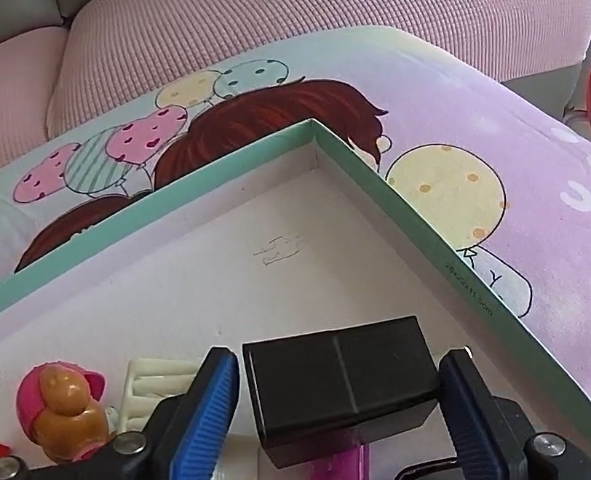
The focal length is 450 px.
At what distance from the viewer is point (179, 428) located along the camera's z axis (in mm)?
84

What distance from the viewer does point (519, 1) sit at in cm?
48.5

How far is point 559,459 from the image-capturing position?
0.213ft

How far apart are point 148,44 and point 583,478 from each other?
49.3cm

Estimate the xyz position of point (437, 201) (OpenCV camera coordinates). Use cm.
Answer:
(6.7, -1.8, 20.5)

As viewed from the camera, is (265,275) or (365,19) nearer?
(265,275)

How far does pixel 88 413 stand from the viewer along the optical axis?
0.143m

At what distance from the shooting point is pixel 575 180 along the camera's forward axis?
202mm

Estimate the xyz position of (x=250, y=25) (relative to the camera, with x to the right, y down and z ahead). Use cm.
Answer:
(-5.0, -22.2, 42.5)

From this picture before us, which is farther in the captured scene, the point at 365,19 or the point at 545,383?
the point at 365,19

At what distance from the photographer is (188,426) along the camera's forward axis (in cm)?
8.5

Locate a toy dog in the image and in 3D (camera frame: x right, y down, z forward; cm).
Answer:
[65, 411], at (-8.3, 6.0, 13.7)

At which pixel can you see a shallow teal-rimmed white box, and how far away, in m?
(399, 207), 0.180 m

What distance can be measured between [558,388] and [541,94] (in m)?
0.632

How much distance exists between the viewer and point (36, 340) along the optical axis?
0.198 meters

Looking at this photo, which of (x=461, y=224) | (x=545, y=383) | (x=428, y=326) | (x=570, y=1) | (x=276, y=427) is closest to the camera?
(x=276, y=427)

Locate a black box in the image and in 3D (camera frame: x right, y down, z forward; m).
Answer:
(341, 393), at (0.011, 0.038, 0.106)

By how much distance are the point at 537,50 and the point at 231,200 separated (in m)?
0.549

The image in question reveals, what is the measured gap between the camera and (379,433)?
11.7 centimetres

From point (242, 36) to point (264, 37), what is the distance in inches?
0.89
